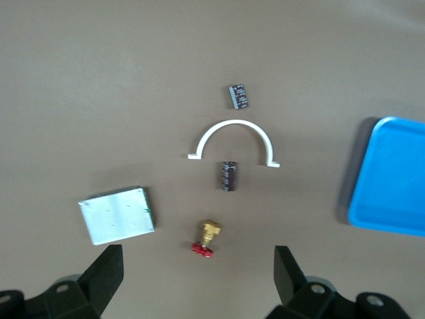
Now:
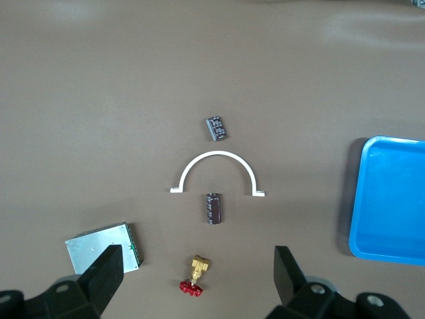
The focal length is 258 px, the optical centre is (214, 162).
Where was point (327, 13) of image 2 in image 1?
out of view
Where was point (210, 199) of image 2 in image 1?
[227, 167]
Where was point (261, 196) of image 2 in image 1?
[275, 167]
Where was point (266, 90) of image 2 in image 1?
[290, 61]
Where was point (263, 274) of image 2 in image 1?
[269, 239]
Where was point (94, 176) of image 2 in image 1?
[108, 137]
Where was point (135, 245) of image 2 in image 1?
[150, 209]
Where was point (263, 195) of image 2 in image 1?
[278, 165]
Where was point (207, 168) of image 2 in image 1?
[225, 136]
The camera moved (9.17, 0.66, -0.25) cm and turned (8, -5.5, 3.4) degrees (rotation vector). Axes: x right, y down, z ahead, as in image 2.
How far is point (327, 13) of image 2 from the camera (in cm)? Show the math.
Match in image 1: out of view, so can't triangulate
Depth: about 55.0 cm
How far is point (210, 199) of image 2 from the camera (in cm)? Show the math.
Match in image 1: (227, 167)
Lens distortion: small
Corrected for the turn = (227, 167) rotated by (-8, 5.5, -3.4) degrees = (254, 202)
Disparity in x = 254 - 210 = 44 px
Pixels from centre = 254 - 214 = 40 px
Depth = (focal length * move right - pixels from centre * move ahead) / disparity = (258 * 9.17 - 40 * (-0.25)) / 44 = (2365.86 - (-10)) / 44 = 2375.86 / 44 = 54.0 cm
